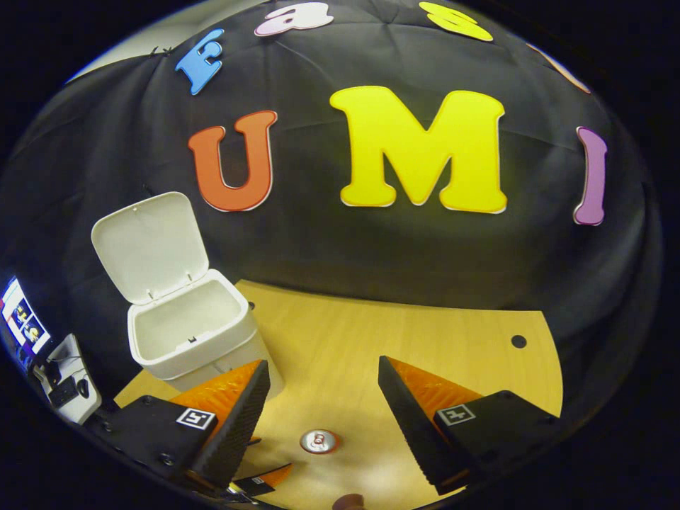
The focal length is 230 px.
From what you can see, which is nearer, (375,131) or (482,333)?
(375,131)

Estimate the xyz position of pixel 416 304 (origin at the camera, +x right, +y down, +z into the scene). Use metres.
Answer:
(0.233, 0.165, 0.642)

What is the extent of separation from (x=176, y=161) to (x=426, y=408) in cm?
87.0

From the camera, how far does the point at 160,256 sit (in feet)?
1.038

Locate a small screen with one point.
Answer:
(21, 322)

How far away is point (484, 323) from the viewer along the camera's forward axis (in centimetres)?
54.8

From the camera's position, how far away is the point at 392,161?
1.394 ft

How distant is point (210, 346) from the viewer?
0.762 feet

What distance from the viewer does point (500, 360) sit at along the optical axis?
1.366 feet

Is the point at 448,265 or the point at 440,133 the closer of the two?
the point at 440,133

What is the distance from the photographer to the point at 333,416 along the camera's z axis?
356 mm

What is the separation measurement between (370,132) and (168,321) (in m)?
0.606

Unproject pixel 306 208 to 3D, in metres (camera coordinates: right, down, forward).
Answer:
(-0.081, -0.129, 0.543)

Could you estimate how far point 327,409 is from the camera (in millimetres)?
374

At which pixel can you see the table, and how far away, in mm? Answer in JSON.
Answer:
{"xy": [435, 340], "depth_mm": 528}

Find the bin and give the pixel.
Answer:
(188, 340)

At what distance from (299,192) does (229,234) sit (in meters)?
0.301

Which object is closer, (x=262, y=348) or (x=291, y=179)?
(x=262, y=348)

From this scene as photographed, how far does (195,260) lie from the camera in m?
0.368

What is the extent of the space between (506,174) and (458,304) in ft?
1.404
